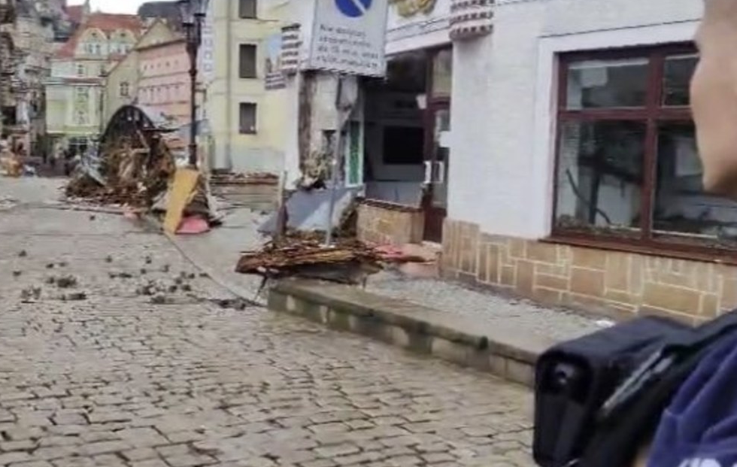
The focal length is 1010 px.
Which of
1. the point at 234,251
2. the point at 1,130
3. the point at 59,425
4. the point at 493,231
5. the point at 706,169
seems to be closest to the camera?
the point at 706,169

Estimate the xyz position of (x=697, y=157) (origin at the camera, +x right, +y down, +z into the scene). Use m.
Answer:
(0.39, -0.09, 1.20)

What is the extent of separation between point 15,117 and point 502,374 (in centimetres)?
6840

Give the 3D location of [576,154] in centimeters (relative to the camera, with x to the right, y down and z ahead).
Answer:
(218, -83, 1062)

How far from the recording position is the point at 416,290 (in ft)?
37.3

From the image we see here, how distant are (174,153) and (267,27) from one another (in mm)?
19179

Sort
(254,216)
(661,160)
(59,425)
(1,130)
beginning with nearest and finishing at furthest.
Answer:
(59,425), (661,160), (254,216), (1,130)

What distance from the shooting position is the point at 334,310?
9131 mm

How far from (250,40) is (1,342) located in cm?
3870

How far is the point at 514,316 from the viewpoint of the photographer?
383 inches

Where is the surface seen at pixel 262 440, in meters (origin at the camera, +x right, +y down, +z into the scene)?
(-0.60, 1.17, 5.66)

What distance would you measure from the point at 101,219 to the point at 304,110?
6.48 metres

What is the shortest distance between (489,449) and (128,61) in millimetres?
77477

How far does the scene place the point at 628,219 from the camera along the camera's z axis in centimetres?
1011

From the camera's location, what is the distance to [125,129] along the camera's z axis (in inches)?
1087

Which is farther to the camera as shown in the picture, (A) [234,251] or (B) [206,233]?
(B) [206,233]

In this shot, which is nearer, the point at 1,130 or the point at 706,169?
the point at 706,169

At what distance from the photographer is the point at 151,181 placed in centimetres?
2451

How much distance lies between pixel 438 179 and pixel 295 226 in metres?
2.12

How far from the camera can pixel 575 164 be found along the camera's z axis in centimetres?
1063

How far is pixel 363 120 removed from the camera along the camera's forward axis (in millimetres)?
16763

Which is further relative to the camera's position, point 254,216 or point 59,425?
point 254,216

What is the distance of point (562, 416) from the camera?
50.9 inches
